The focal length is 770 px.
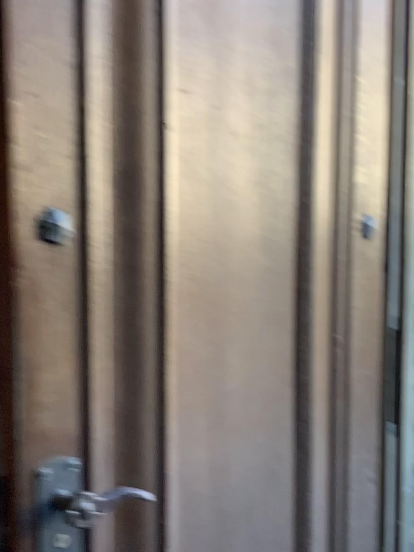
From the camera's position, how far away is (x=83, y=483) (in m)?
1.32

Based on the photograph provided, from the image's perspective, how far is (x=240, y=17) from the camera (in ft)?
5.21

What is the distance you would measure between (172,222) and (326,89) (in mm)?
594

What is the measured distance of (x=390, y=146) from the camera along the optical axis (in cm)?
202

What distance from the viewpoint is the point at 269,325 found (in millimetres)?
1695

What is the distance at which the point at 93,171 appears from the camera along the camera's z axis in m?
1.33

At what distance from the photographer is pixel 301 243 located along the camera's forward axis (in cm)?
175

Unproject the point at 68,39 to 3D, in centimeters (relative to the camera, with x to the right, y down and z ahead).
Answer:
(-23, -39, 127)

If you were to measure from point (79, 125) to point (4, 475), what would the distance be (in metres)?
0.60

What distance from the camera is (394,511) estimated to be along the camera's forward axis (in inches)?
83.9

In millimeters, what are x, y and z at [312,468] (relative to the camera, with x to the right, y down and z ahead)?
(247, 454, 1818)

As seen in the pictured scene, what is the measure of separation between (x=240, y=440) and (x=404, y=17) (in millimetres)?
1198

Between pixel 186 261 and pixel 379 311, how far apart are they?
28.8 inches

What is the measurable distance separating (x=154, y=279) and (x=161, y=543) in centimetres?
51

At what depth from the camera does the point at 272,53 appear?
167 cm

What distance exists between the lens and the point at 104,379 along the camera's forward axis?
4.47ft

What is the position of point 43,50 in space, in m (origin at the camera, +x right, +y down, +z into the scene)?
(-0.26, -0.37, 1.25)

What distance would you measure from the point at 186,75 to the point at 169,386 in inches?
23.2
